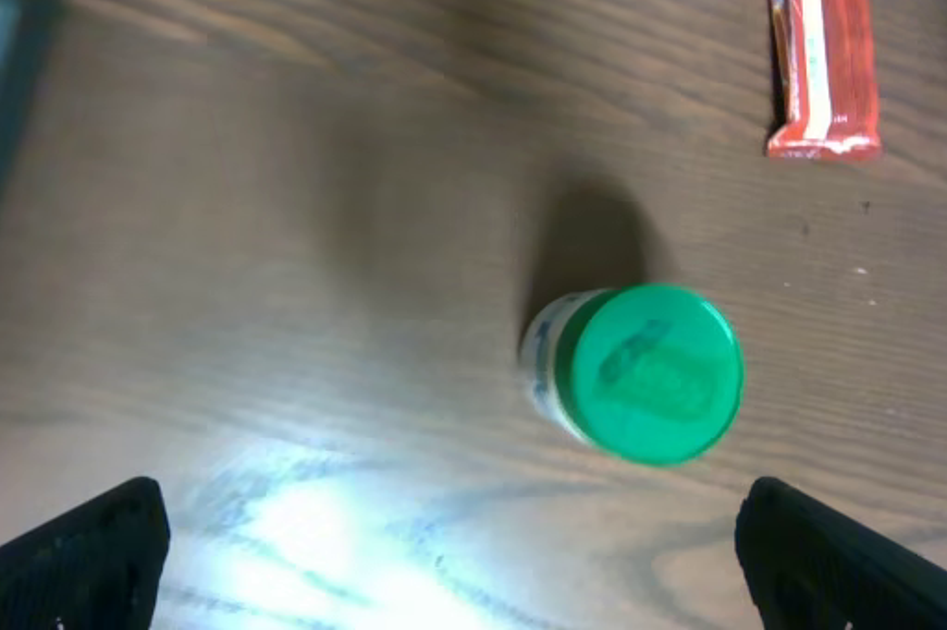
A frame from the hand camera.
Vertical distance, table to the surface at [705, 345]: 8.4 cm
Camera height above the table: 28.9 cm
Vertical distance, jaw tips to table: 19.3 cm
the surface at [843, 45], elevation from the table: 2.4 cm
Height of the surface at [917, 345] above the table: 0.0 cm
